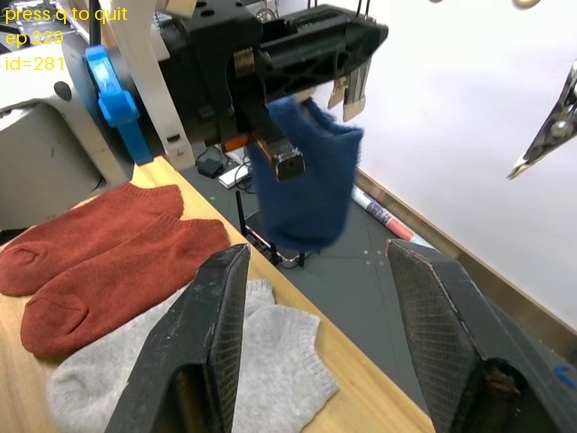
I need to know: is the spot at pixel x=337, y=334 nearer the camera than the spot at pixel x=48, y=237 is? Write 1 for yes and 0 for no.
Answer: 1
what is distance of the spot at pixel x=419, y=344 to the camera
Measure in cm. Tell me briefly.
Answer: About 8.1 centimeters.
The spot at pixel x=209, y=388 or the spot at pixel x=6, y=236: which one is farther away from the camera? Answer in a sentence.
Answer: It's the spot at pixel x=6, y=236.
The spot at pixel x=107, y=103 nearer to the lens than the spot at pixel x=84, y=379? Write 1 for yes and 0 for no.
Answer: 1
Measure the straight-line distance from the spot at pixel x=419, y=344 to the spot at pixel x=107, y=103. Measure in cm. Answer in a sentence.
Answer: My estimate is 12.2 centimeters.
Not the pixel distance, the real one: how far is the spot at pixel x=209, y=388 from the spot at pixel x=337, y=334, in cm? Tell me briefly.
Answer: Straight line: 25.2 centimeters.
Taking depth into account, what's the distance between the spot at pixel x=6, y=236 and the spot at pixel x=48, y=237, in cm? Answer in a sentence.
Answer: They're about 24.8 centimeters apart.
